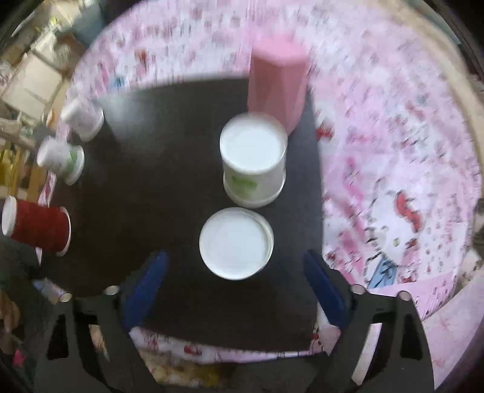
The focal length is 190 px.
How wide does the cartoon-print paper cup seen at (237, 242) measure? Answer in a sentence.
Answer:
The real-world width of the cartoon-print paper cup seen at (237, 242) is close to 5.6 cm.
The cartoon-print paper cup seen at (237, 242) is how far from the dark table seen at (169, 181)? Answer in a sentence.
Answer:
The 3D distance between the dark table seen at (169, 181) and the cartoon-print paper cup seen at (237, 242) comes to 13.7 cm.
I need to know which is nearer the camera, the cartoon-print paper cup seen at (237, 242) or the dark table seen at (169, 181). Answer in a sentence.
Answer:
From the camera's viewpoint, the closer of the cartoon-print paper cup seen at (237, 242) and the dark table seen at (169, 181) is the cartoon-print paper cup.
